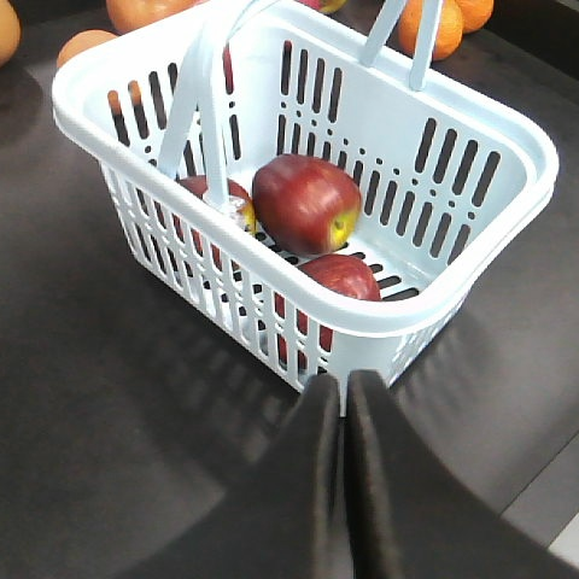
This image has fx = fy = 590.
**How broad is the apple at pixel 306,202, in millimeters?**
83

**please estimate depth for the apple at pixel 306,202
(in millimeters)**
431

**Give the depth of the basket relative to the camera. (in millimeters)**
407

